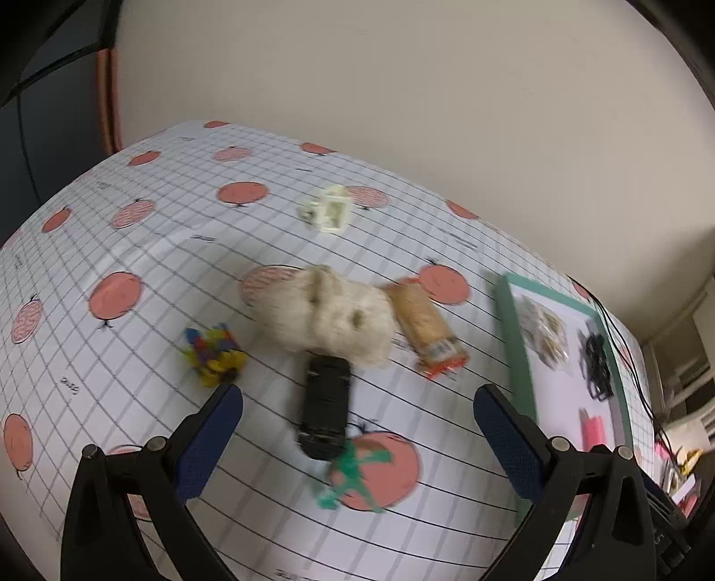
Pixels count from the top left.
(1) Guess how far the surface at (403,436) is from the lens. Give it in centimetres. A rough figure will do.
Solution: 19 centimetres
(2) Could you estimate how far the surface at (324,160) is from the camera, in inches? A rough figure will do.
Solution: 17 inches
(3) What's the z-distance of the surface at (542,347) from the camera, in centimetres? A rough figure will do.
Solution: 26 centimetres
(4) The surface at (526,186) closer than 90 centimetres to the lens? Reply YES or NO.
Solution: YES
